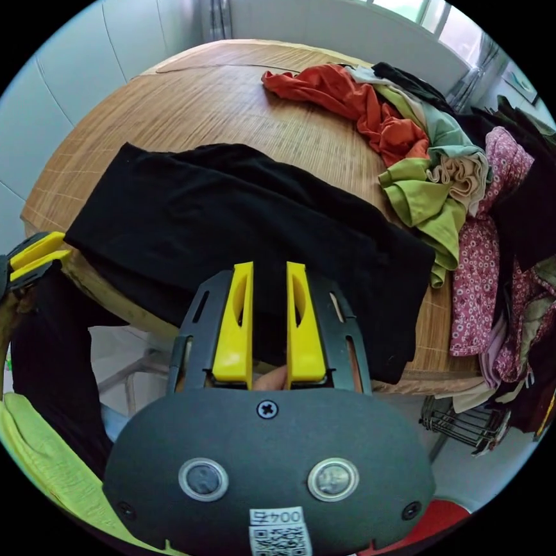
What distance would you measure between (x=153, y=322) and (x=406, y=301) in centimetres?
48.7

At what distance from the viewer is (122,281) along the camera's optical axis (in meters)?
0.260

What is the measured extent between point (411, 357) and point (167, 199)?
1.815 feet

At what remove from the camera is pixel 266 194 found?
30.5 cm

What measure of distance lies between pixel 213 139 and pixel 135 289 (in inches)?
16.11

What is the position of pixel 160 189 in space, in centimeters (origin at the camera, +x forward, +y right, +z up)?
(29.0, -23.8, 17.9)

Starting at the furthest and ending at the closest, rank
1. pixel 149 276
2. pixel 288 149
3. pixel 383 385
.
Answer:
pixel 288 149
pixel 383 385
pixel 149 276

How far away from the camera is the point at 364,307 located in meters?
0.282

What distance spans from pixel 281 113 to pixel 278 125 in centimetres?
8.1

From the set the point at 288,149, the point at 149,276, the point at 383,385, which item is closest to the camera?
the point at 149,276

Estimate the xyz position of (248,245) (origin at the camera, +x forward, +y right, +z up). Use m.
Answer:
(0.284, -0.048, 0.053)

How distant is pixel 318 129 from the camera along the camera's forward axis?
16.25 inches

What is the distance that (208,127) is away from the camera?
378mm

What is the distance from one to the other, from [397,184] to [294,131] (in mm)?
309

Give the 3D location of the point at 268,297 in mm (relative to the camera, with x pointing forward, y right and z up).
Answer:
(273, -15, -30)

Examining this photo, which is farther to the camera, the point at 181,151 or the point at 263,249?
the point at 181,151

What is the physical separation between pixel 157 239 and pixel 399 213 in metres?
0.514

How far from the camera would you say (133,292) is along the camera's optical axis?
0.852ft

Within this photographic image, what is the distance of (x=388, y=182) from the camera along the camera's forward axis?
360 mm

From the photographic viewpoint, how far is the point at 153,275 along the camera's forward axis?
257 mm

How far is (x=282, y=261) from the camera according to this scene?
28.4 cm

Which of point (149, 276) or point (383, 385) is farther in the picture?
point (383, 385)
